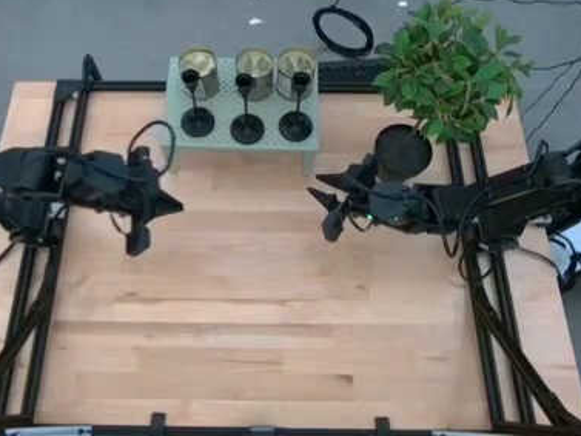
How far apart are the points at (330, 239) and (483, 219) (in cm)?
30.2
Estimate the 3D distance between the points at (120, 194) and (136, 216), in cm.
5.1
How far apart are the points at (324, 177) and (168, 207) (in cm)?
29.9
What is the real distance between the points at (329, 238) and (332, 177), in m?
0.123
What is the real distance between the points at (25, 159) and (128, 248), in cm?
20.2
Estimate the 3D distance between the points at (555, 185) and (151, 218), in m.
0.601
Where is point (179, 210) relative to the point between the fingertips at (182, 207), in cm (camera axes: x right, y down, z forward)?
-0.3, 0.4, -1.5
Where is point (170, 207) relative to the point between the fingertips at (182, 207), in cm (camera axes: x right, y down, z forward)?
-1.7, -0.3, -2.9
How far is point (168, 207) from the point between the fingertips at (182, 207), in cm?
3.7
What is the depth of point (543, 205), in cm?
80.2
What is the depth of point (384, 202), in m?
0.770
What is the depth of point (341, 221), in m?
0.846
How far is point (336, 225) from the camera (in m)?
0.836
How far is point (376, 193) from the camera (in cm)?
86.0
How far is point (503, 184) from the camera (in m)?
0.744
